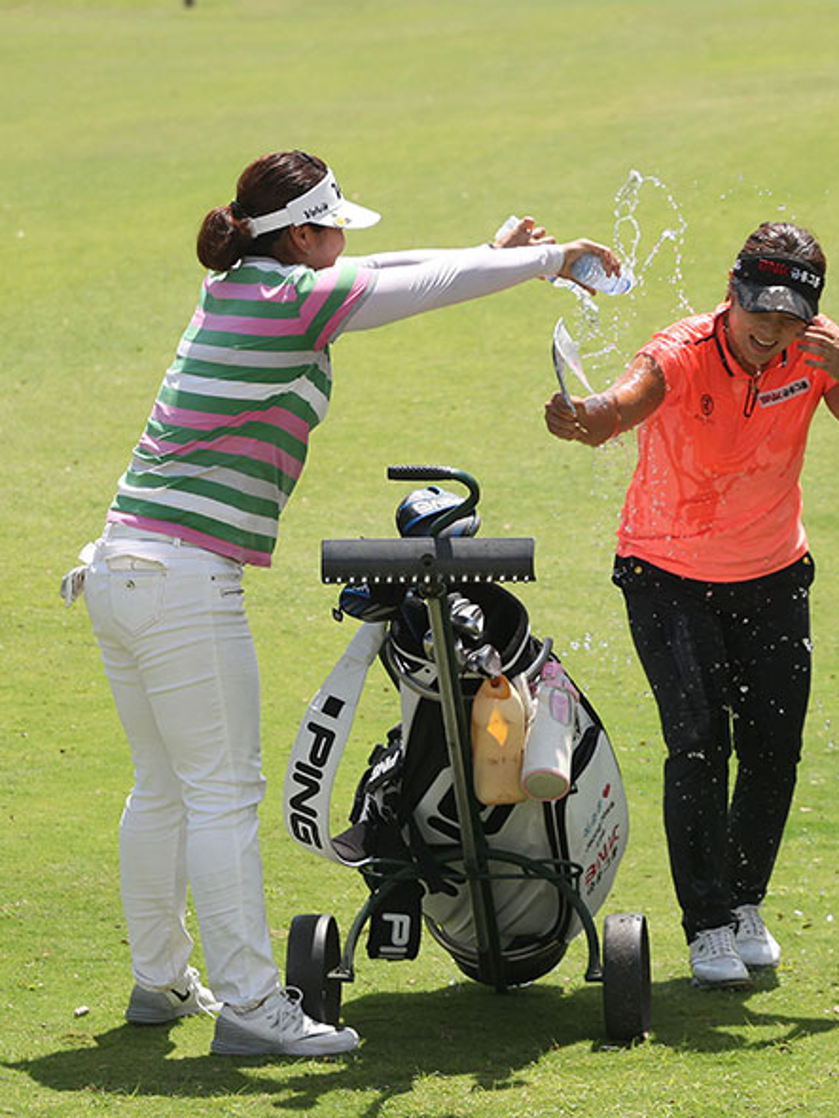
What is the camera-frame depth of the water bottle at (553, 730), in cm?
1004.7
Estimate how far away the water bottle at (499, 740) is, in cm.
1000.0
